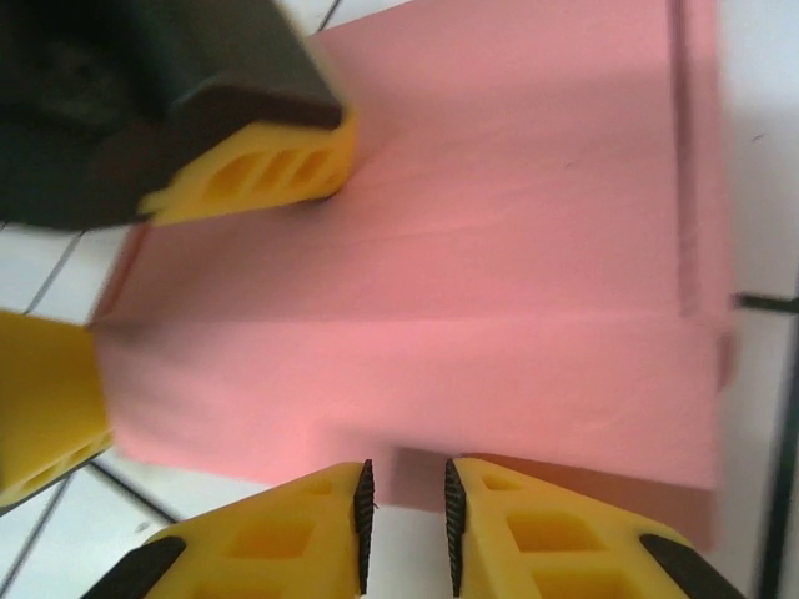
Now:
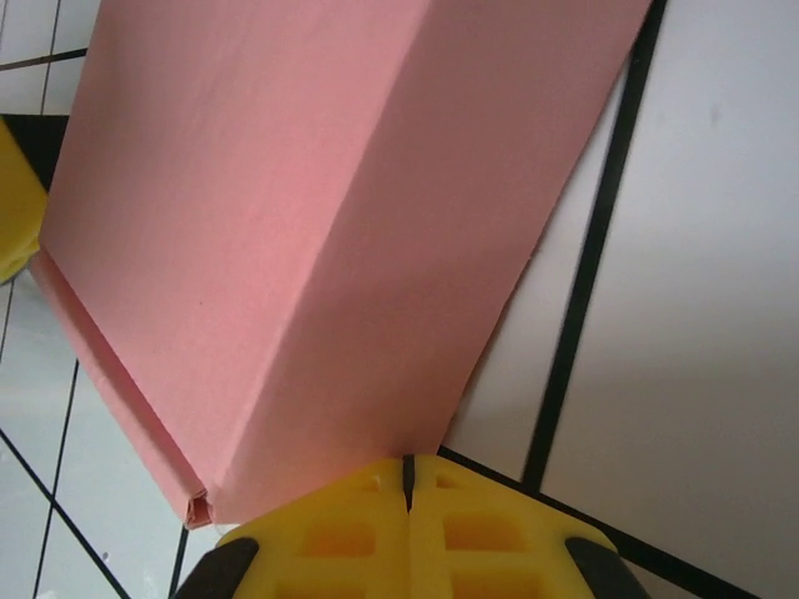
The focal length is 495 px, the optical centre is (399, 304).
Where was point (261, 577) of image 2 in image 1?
on the gripper
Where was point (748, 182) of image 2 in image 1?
out of view
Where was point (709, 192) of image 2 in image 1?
out of view
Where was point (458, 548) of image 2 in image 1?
on the gripper
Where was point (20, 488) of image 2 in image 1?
out of view
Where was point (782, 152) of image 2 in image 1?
out of view
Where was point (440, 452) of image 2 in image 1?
on the gripper
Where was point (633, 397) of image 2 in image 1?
out of view
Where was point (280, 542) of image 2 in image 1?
on the gripper
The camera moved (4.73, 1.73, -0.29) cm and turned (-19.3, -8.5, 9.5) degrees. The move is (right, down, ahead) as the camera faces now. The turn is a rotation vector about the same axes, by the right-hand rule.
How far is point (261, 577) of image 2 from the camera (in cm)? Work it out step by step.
Same point in image 1: it moves with the camera, so can't triangulate
Estimated depth ≈ 5.6 cm
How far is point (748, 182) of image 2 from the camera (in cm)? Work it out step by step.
Same point in image 1: out of view, so can't triangulate
Estimated depth ≈ 7.4 cm
